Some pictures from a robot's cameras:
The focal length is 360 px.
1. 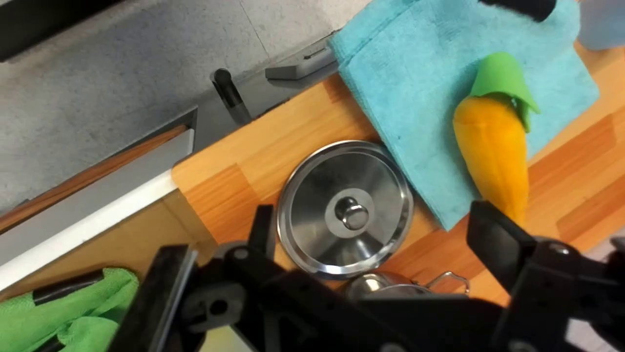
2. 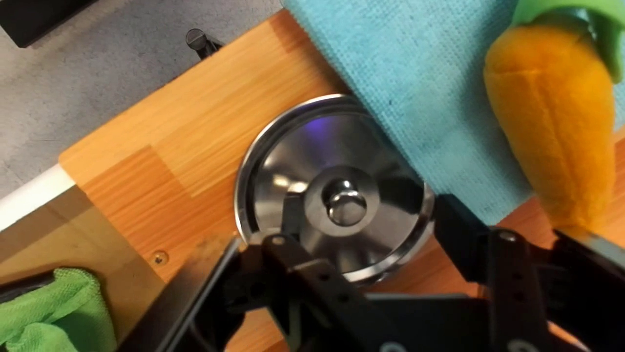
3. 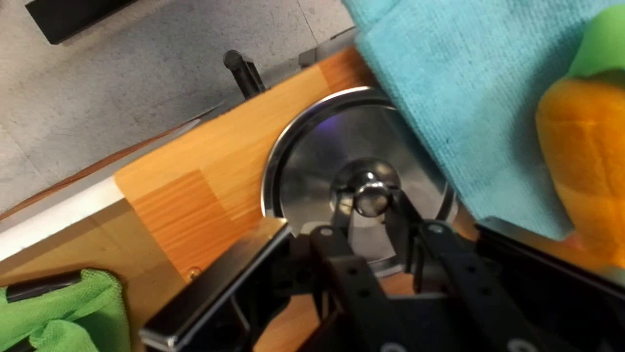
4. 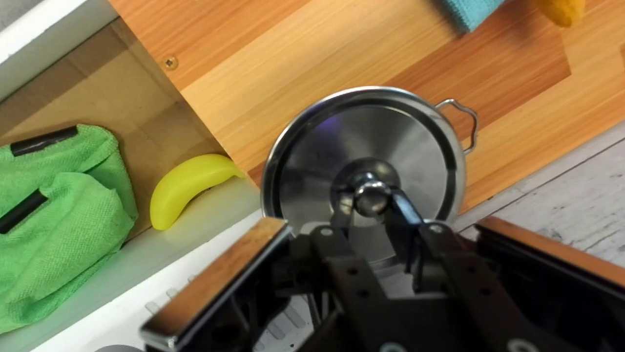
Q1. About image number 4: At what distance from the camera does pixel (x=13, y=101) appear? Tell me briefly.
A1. About 26.8 cm.

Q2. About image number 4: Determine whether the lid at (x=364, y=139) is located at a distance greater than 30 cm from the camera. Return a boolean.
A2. false

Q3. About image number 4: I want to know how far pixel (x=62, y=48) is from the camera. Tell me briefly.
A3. Approximately 24.0 cm.

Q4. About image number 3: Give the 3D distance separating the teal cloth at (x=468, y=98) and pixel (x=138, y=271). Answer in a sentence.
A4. My estimate is 26.2 cm.

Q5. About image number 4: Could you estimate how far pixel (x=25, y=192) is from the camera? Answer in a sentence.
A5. I'd say 28.3 cm.

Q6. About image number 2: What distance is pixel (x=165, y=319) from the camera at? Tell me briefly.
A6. Approximately 8.2 cm.

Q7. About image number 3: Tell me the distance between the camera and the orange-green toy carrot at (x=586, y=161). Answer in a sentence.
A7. That's 13.4 cm.

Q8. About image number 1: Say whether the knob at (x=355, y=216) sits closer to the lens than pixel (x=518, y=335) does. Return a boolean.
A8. false

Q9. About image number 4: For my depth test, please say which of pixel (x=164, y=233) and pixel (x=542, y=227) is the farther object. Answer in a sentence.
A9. I think pixel (x=164, y=233).

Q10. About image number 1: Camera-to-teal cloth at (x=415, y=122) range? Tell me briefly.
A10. Around 23.1 cm.

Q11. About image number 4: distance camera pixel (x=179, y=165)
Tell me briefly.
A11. Close to 30.3 cm.

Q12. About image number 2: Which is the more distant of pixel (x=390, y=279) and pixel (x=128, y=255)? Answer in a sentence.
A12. Pixel (x=128, y=255) is the more distant one.

